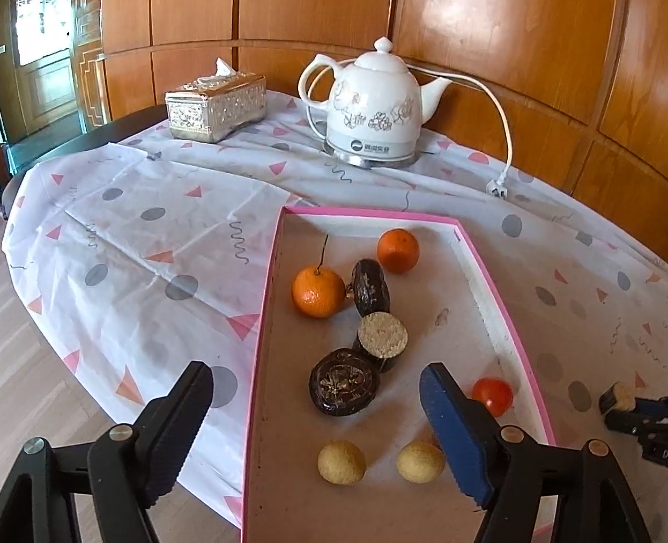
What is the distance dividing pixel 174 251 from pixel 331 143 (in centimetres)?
31.1

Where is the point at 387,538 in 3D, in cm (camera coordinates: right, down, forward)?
(3.3, 15.0, 14.0)

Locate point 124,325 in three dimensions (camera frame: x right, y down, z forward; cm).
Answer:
(-17.1, 4.4, 22.9)

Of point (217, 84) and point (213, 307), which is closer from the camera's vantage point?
point (213, 307)

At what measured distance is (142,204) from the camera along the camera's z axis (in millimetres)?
363

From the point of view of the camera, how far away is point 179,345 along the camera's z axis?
0.735 feet

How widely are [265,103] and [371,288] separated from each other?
53.2cm

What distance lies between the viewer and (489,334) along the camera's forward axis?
25.8 centimetres

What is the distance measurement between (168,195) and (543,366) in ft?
1.52

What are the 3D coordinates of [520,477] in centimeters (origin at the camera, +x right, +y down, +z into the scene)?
(4.3, 4.6, 5.5)

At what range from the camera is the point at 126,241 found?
0.30 metres

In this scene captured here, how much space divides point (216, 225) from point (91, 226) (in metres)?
0.17

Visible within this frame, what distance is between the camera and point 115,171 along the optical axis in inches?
16.85

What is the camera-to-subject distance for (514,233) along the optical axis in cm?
38.4

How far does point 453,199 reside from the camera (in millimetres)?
394

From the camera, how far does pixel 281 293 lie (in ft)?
0.89

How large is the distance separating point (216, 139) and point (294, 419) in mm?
496

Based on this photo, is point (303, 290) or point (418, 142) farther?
point (418, 142)

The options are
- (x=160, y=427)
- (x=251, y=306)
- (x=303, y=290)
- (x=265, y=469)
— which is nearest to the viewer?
(x=160, y=427)

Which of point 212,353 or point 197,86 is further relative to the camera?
point 197,86

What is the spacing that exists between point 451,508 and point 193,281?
267 mm

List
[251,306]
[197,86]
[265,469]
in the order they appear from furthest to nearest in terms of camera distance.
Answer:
[197,86] > [251,306] > [265,469]

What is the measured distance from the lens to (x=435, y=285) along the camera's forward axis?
11.73 inches
